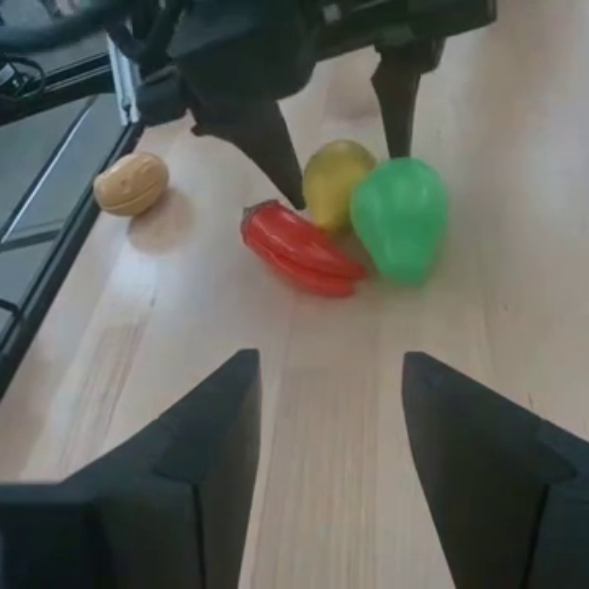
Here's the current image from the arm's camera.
- Relative to my fingertips, how far to the side is the red pepper seen at <277, 229> (centimeters)?
- Left: 1.7 centimeters.
- Teleop check — nudging the hand 40 centimeters forward, would it still be short of the red pepper seen at <277, 229>? Return a boolean.
- False
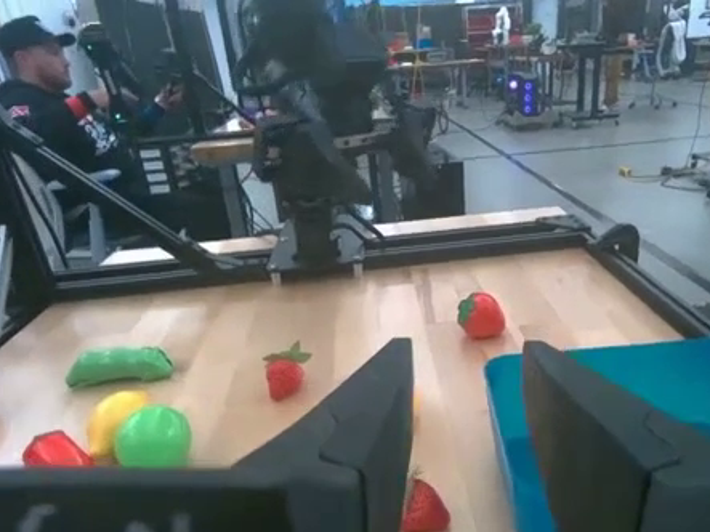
- Relative to my fingertips, how far to the side is the red strawberry seen at <286, 374> (centimeters)?
- Left: 13.0 centimeters.
- Teleop check — nudging the hand 50 centimeters forward, would it still be short of the red strawberry seen at <286, 374>? Return a boolean.
- False
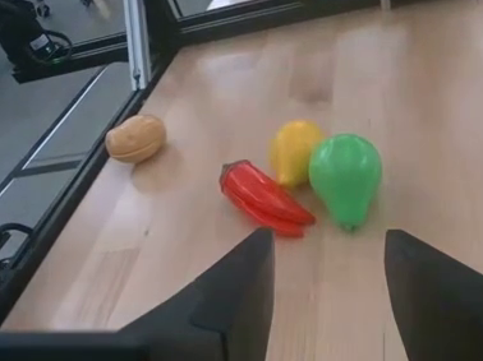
- Relative to my fingertips, how far to the side is the red pepper seen at <254, 189> (centimeters)?
- Left: 4.0 centimeters.
- Teleop check — nudging the hand 45 centimeters forward, would it still be short of the red pepper seen at <254, 189>? Return a boolean.
- False
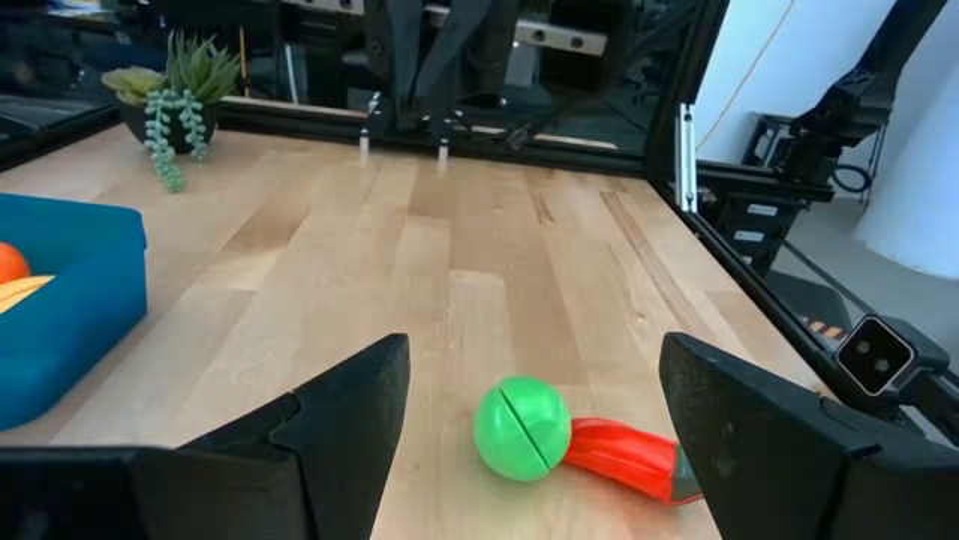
- Relative to my fingertips, how far to the side is the orange (centimeters)?
- Left: 28.9 centimeters.
- Teleop check — nudging the hand 7.2 centimeters forward, would it still be short of the orange? Return a boolean.
- True
